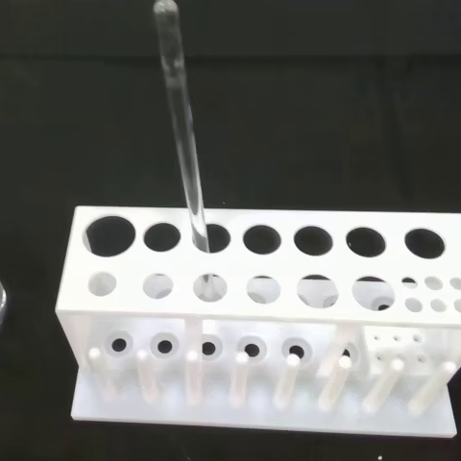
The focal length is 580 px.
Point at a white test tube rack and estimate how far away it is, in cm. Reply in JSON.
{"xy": [170, 354], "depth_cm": 38.3}
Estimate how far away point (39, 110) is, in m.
0.525
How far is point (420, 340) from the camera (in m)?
0.327
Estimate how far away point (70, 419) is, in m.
0.366
